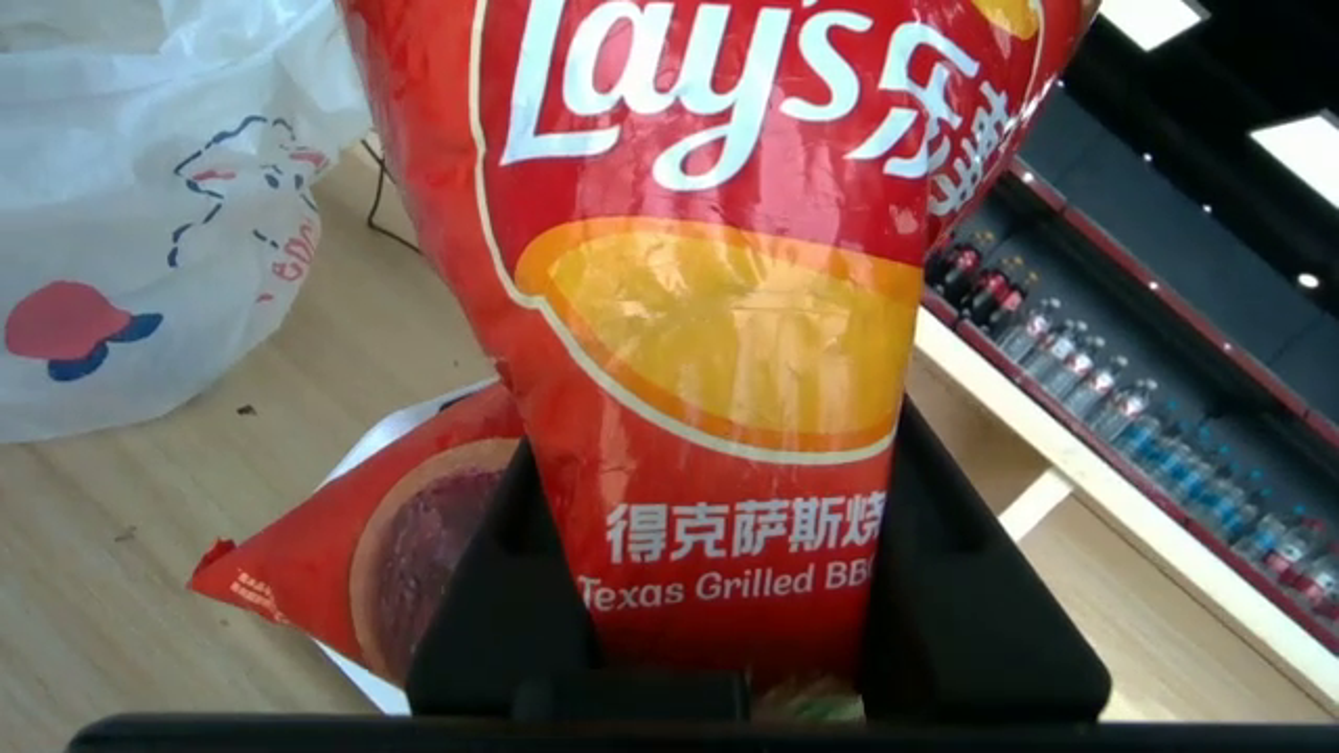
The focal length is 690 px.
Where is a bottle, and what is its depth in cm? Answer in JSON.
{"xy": [1019, 337], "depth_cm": 222.8}
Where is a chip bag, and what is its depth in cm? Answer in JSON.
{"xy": [704, 327], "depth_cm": 6.7}
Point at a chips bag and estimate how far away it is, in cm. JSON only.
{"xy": [406, 500], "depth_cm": 10.0}
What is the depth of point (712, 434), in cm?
7.0
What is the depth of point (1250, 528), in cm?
211.3
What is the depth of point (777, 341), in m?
0.068
